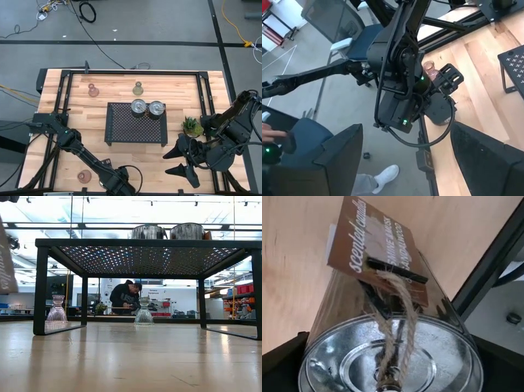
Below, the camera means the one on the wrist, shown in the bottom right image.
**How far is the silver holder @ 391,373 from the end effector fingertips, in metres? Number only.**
0.028

